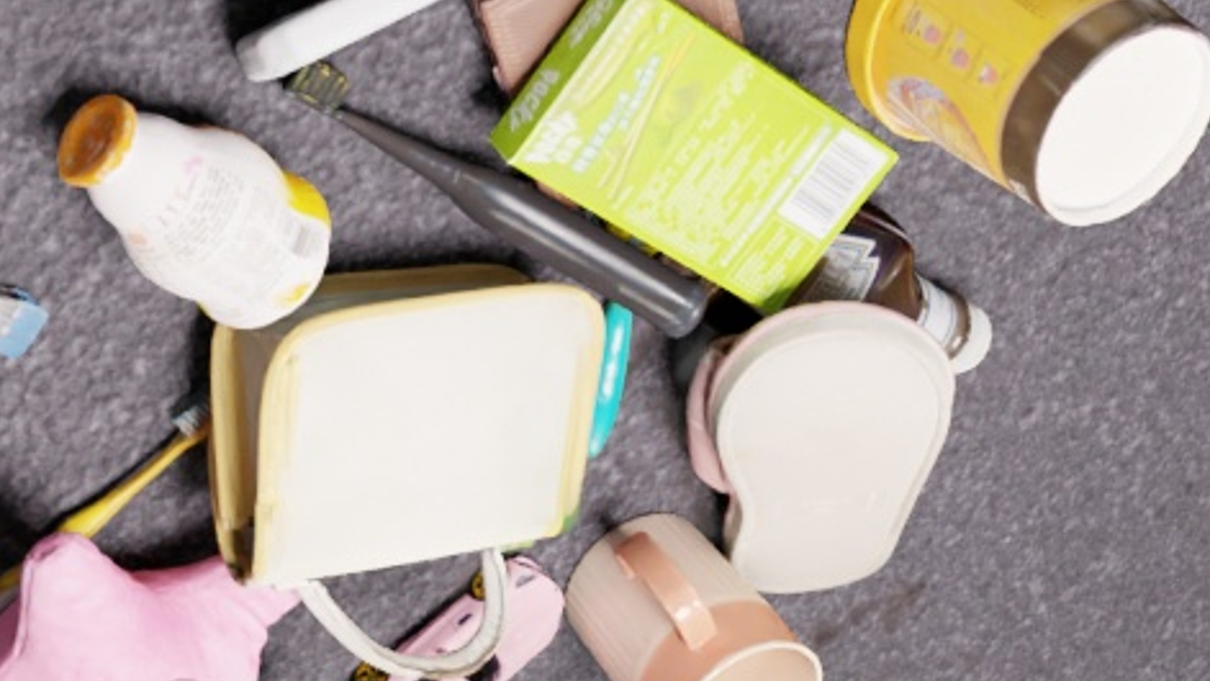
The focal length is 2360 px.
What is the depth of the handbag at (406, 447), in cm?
97.3
